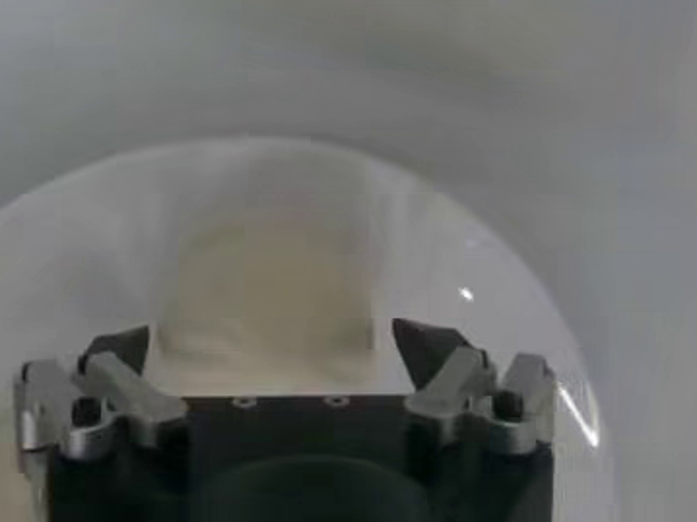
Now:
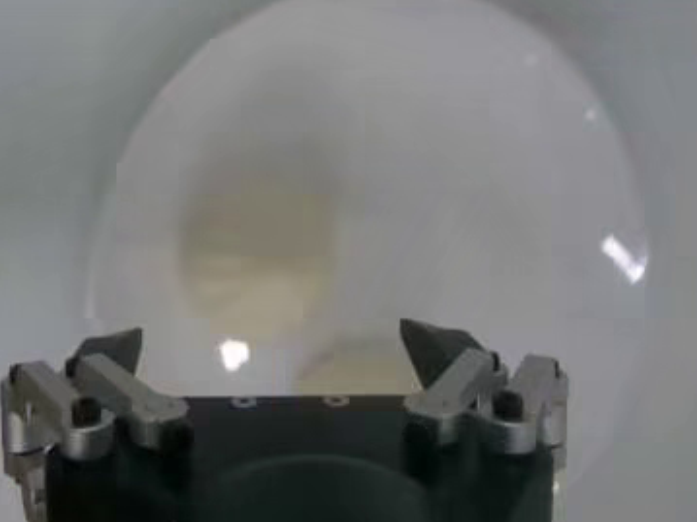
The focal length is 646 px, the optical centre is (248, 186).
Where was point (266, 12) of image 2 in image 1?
[60, 179]
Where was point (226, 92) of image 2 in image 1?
[2, 290]
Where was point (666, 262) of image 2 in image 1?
[644, 486]
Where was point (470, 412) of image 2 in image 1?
on the gripper
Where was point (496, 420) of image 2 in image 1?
on the gripper
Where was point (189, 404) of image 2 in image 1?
on the gripper
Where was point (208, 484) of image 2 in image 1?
on the gripper
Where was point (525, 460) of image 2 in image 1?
on the gripper
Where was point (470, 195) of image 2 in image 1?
hidden
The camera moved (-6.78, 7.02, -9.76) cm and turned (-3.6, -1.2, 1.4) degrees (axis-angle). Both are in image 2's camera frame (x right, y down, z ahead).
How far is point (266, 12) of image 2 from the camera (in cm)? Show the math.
Match in image 1: (60, 179)
Lens distortion: small
Without the rotation = (60, 179) rotated by (3.6, 1.2, -1.4) degrees = (74, 143)
Shift in x = 74 - 266 = -192 px
Pixels from centre = 74 - 248 = -174 px
Depth = (focal length * move right - pixels from centre * move ahead) / shift = (646 * (-6.78) - (-174) * (-9.76)) / (-192) = (-4379.88 - 1698.24) / (-192) = -6078.12 / (-192) = 31.7 cm
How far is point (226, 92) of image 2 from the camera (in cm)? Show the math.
Match in image 1: (2, 290)
Lens distortion: small
Without the rotation = (2, 290) rotated by (3.6, 1.2, -1.4) degrees = (21, 254)
Shift in x = 21 - 226 = -205 px
Pixels from centre = 21 - 248 = -227 px
Depth = (focal length * move right - pixels from centre * move ahead) / shift = (646 * (-6.78) - (-227) * (-9.76)) / (-205) = (-4379.88 - 2215.52) / (-205) = -6595.4 / (-205) = 32.2 cm
